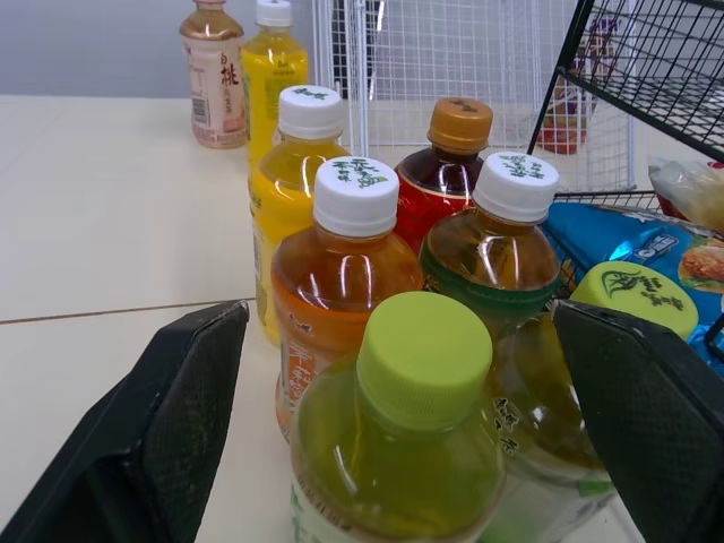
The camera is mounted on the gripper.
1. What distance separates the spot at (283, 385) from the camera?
The estimated depth of the spot at (283, 385) from the camera is 204 millimeters.
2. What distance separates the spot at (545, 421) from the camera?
The estimated depth of the spot at (545, 421) from the camera is 129 millimeters.
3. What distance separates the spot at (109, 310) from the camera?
The estimated depth of the spot at (109, 310) from the camera is 297 millimeters.
